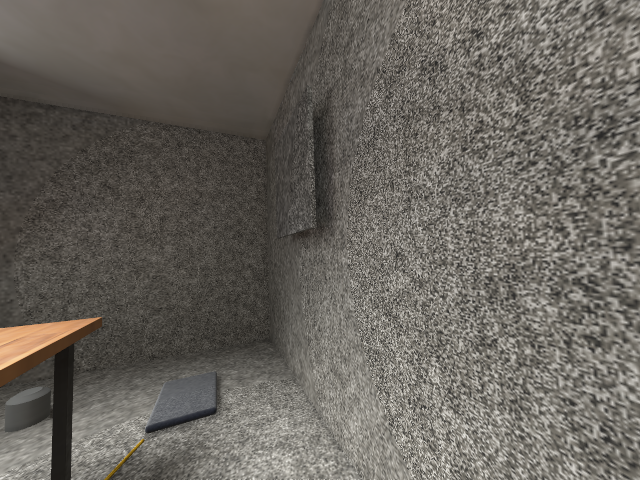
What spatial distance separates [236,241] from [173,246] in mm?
693

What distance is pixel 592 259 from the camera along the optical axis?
1.395ft

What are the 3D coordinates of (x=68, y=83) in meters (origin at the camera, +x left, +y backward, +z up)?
(2.253, -2.072, 1.402)

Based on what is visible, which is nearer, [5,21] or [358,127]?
[358,127]

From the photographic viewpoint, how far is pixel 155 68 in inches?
76.48

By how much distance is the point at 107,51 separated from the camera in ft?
5.804

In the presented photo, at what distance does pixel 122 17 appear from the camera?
5.005ft

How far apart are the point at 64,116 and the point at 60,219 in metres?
1.067

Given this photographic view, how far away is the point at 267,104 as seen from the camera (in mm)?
2457

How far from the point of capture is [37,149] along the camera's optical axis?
227.8 centimetres

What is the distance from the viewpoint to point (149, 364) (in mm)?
2432

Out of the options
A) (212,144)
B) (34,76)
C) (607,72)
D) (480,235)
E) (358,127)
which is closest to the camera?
(607,72)

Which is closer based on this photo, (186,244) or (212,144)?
(186,244)

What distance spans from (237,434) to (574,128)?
6.555 feet

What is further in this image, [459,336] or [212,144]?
[212,144]

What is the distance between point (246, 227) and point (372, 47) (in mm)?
2442

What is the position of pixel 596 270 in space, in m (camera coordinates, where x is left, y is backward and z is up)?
(-0.503, -0.421, -0.056)

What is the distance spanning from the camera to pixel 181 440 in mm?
1401

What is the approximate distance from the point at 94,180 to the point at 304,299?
101.57 inches

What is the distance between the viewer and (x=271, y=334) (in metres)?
2.980

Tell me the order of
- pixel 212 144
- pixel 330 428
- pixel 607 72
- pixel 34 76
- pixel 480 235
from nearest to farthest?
pixel 607 72, pixel 480 235, pixel 330 428, pixel 34 76, pixel 212 144

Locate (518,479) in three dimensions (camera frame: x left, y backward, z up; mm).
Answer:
(-458, -533, -552)

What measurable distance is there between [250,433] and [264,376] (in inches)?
26.64
